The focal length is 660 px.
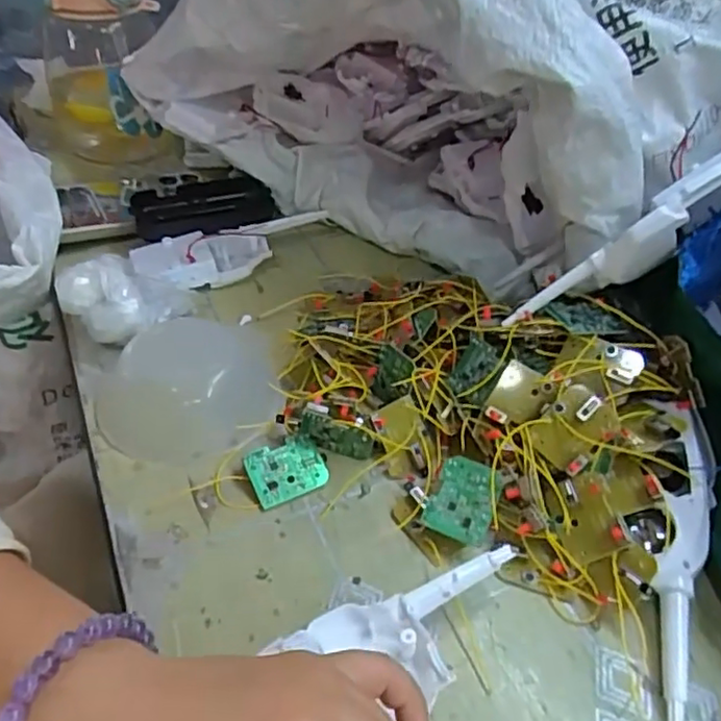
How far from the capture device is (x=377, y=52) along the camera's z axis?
61.9 cm

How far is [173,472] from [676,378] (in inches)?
11.44

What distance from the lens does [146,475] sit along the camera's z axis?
1.219 ft

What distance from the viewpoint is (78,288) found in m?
0.42

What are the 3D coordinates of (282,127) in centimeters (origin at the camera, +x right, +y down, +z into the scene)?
(-6.9, -20.8, 58.7)

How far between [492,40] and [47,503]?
18.14 inches

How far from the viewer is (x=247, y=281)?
0.51 m

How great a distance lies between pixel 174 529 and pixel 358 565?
99mm

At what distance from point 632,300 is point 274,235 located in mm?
289

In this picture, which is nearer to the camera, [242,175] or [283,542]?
[283,542]

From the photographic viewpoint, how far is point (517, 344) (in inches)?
15.14

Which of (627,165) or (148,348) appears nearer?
(627,165)

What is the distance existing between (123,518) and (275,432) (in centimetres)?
9.8

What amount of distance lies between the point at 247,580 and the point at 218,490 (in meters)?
0.06

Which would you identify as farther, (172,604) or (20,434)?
(20,434)

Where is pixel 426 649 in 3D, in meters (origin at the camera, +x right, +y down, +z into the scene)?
(0.029, 0.129, 0.292)

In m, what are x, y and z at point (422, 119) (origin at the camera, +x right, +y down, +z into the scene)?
(0.061, -0.236, 0.641)

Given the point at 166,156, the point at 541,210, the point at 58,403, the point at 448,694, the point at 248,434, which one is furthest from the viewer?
the point at 166,156

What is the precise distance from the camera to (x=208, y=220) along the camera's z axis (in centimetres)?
53.9

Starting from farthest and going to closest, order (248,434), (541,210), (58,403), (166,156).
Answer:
1. (166,156)
2. (58,403)
3. (541,210)
4. (248,434)

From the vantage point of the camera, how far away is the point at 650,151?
1.204 ft

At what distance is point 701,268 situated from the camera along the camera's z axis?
0.36 metres

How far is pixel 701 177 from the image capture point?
34.9cm
